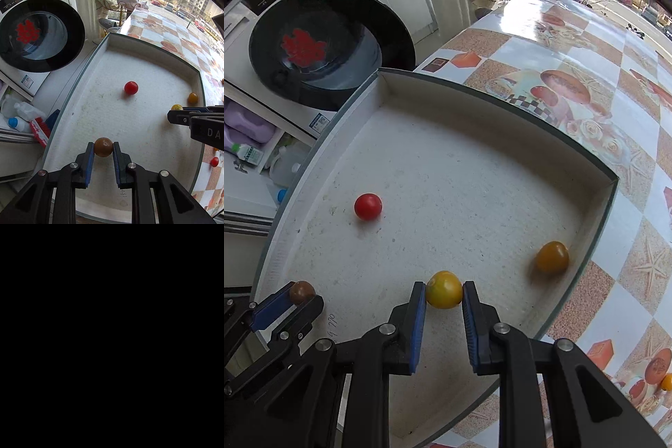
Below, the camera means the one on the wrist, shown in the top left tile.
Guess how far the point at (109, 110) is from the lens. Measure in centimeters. That's 15.0 centimeters.
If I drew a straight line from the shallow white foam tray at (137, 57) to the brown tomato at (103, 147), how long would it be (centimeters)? That's roughly 18.0 centimeters.
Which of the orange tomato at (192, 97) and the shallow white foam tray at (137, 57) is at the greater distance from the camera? I think the shallow white foam tray.
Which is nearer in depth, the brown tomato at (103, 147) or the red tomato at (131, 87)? The brown tomato is closest.
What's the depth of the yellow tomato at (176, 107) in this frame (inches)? Around 5.4 inches.
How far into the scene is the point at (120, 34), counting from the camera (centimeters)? About 16.6 centimeters.
